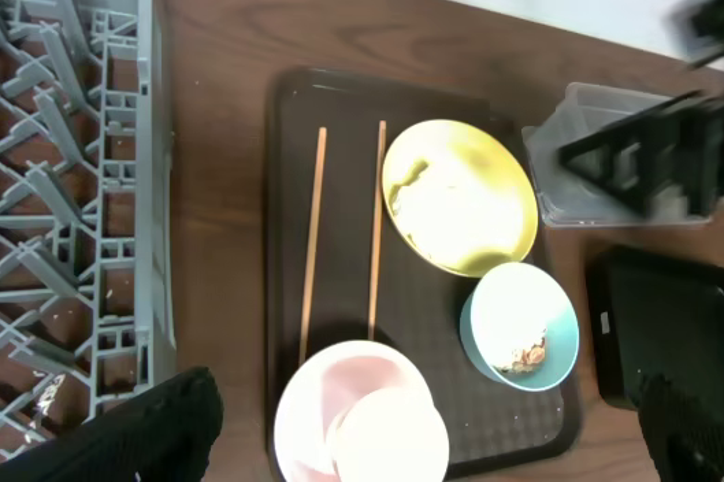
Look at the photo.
Would the fingertips move past the small bowl at pixel x=516, y=304 with the gripper advancing 0.6 m?
Options: No | Yes
Yes
In this photo, would you say the yellow plate at pixel x=456, y=185 is down or up from the small bowl at pixel x=516, y=304?
Options: up | down
up
With respect to the small bowl at pixel x=516, y=304, what is the relative position of the dark brown tray at pixel x=513, y=427 along the camera's left/right, up/down and forward/back axes?
Options: left: 0.011 m / up: 0.111 m / back: 0.043 m | left: 0.011 m / down: 0.111 m / back: 0.043 m
left: 0.011 m / down: 0.111 m / back: 0.043 m
With the gripper held still, toward which side of the image should the yellow plate at pixel x=456, y=185 be moved to come in line with it?
Options: left | right
left
